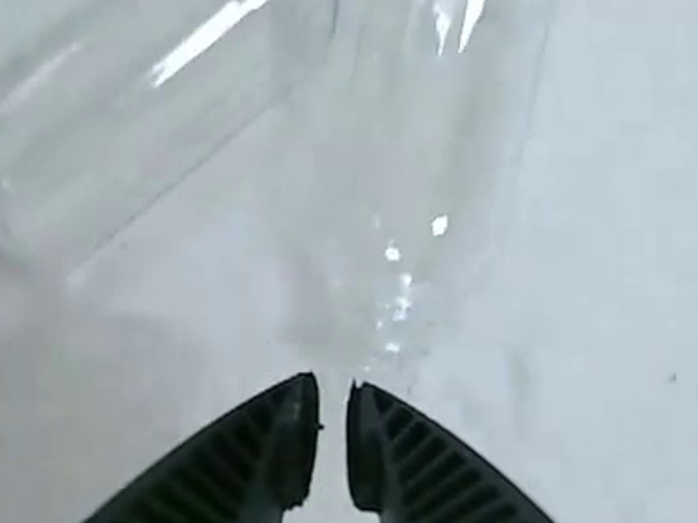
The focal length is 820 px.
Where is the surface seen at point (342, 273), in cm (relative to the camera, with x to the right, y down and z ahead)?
(-0.2, 0.3, 20.9)

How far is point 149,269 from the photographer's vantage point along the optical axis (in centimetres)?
20.8

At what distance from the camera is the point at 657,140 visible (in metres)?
0.210

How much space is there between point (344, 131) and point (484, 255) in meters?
0.049

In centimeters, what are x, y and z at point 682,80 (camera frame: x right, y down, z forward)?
(8.6, -4.7, 21.4)

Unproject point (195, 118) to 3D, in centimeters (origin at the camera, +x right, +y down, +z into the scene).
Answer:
(-4.0, -3.7, 21.7)

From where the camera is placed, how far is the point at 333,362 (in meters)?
0.204

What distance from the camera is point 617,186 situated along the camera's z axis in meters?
0.208

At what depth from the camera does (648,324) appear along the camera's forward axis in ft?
0.657

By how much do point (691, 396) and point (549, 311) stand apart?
0.040m

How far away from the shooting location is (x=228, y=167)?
214 millimetres

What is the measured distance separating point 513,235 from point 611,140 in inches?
1.40

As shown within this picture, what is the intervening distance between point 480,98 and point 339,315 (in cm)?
6.8

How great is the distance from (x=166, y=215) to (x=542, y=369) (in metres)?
0.102

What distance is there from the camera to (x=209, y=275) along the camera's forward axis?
208mm

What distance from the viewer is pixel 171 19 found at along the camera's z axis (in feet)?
0.728

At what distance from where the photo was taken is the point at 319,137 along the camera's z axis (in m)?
0.217

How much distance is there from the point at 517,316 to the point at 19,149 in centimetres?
13.4
